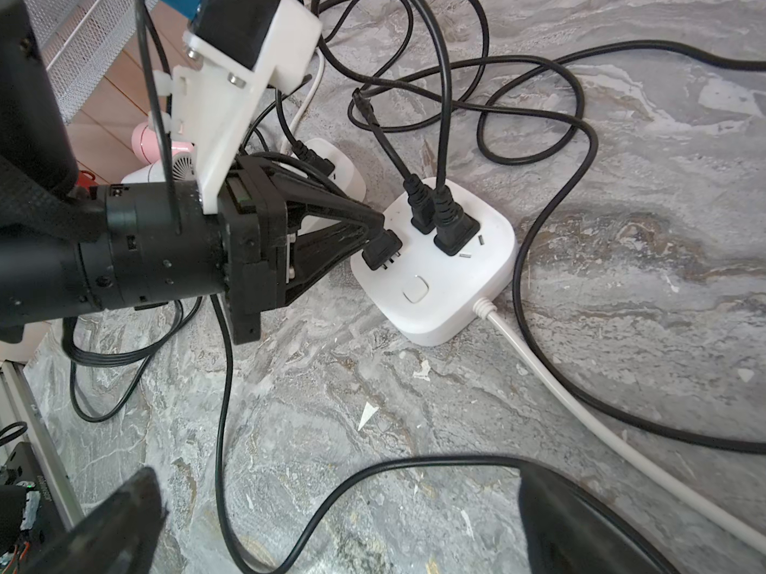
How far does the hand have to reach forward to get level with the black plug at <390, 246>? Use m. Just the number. 0.177
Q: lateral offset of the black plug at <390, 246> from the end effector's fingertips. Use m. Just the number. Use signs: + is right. +0.031
